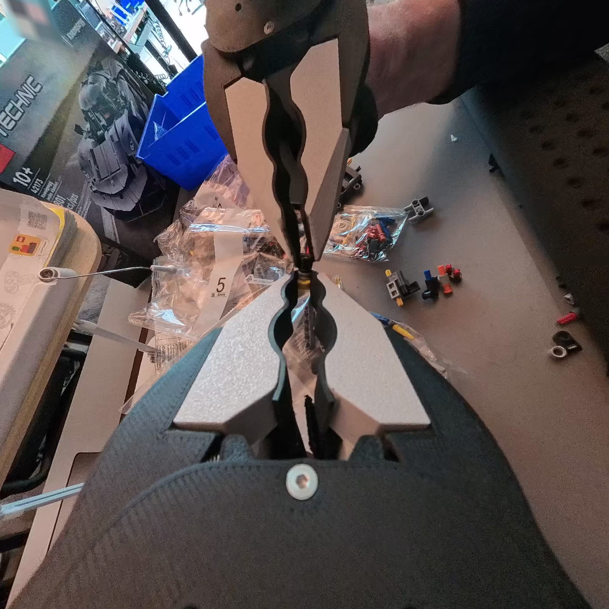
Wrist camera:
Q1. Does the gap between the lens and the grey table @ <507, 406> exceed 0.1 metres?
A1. Yes

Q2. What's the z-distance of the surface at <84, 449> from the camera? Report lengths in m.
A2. 0.384

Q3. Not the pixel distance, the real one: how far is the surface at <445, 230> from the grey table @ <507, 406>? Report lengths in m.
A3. 0.158

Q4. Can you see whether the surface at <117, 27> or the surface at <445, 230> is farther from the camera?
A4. surface at <117, 27>

